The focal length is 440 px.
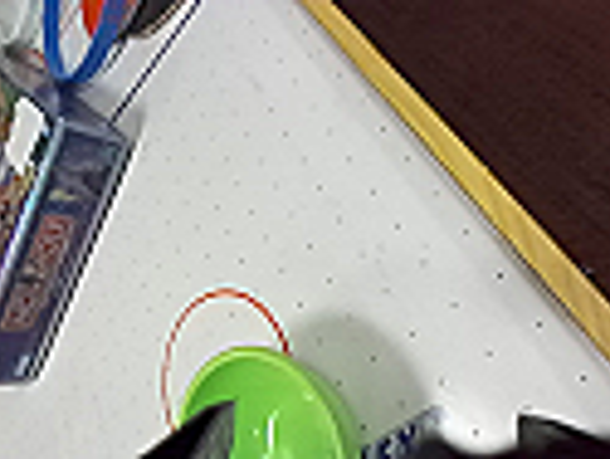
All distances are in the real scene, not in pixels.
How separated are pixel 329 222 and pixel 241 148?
0.321ft

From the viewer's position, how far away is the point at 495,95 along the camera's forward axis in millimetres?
964

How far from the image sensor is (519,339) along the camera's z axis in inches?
7.46

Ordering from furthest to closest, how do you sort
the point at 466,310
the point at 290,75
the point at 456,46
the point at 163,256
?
the point at 456,46 → the point at 163,256 → the point at 290,75 → the point at 466,310

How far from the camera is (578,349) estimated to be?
6.94 inches

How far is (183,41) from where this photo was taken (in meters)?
0.38

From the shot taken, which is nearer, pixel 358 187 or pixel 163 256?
pixel 358 187

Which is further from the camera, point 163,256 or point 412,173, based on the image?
point 163,256

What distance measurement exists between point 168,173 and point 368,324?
0.22m

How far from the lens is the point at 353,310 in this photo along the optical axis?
241mm

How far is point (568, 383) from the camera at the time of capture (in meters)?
0.18

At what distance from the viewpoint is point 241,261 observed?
11.74 inches

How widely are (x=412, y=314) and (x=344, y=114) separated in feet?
0.41

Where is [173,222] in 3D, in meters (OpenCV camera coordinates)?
(-0.104, -0.006, 0.351)

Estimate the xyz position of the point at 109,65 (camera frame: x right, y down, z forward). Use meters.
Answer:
(-0.202, -0.169, 0.457)

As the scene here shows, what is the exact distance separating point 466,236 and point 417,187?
0.120ft

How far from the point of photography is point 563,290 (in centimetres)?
16.8

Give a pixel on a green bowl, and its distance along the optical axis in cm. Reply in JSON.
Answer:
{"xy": [261, 407], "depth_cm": 25.0}
